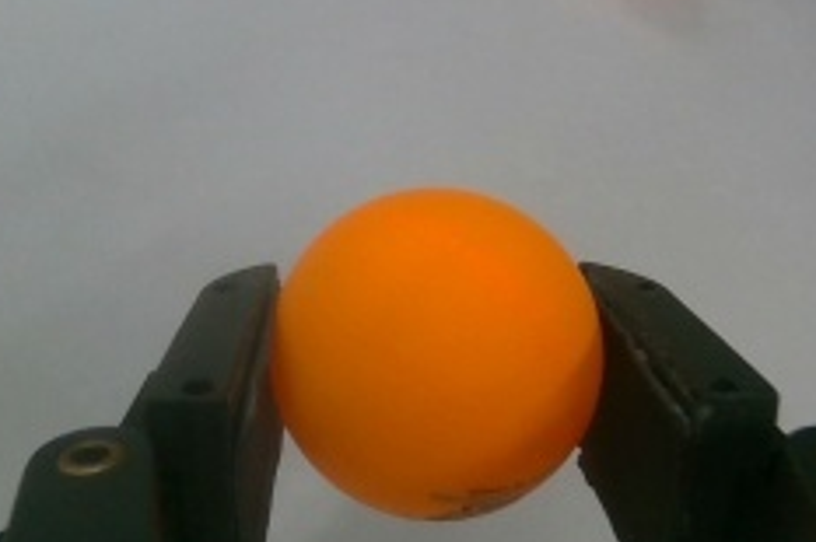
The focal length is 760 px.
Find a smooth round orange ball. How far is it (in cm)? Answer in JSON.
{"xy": [439, 323], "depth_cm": 6.7}
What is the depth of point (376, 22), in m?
0.253
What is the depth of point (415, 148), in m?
0.227
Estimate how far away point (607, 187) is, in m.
0.235
